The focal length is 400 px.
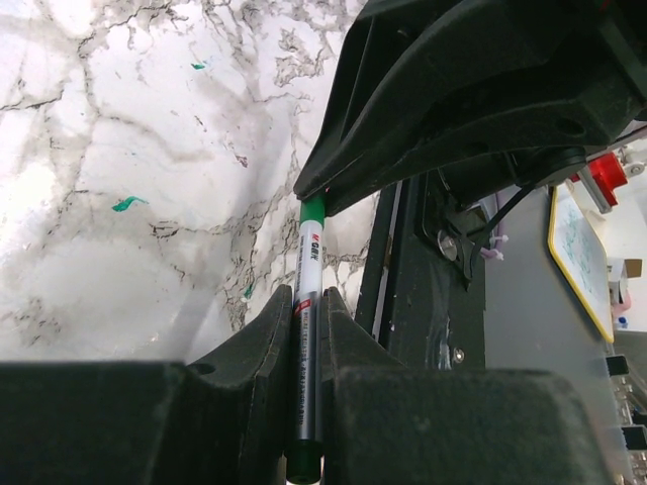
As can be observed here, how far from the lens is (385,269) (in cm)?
30.1

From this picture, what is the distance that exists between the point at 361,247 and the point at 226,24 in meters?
0.173

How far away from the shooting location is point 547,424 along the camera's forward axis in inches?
1.24

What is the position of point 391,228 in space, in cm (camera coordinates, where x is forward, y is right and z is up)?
(32.2, 5.3, 1.5)

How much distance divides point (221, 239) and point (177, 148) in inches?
2.03

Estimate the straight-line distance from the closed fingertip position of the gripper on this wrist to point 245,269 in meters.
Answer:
0.064

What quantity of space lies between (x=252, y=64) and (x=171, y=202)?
130 mm

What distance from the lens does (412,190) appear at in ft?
1.188

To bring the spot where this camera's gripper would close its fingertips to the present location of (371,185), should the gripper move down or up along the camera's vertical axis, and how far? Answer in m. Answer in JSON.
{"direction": "up", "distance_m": 0.044}

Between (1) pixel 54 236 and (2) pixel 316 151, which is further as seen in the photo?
(2) pixel 316 151

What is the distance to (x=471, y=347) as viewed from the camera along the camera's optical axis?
0.334 m

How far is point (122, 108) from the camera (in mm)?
184

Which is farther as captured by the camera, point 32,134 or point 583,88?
point 32,134

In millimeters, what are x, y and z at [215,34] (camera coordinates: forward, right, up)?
(248, -70, 134)

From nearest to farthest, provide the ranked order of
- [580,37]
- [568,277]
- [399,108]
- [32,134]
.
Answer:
[580,37] → [399,108] → [32,134] → [568,277]

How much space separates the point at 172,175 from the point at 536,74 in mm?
156

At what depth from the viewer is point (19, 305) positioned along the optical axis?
13.2 centimetres

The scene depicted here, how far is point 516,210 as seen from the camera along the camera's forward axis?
565 mm

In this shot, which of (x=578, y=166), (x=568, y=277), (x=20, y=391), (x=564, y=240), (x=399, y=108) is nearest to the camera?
(x=20, y=391)

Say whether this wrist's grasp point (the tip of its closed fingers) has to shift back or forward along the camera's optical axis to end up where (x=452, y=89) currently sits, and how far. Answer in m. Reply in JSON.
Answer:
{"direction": "back", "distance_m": 0.034}

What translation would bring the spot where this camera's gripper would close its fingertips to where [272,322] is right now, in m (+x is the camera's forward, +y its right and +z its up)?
(-0.043, -0.008, -0.001)

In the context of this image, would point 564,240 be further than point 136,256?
Yes

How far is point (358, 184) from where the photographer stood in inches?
6.64

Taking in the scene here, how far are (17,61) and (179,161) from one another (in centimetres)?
7.2

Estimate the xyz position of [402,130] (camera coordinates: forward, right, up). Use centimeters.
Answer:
(14.3, 2.8, 4.2)

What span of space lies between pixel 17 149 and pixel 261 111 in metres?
0.139

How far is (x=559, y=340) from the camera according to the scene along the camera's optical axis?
50.7 cm
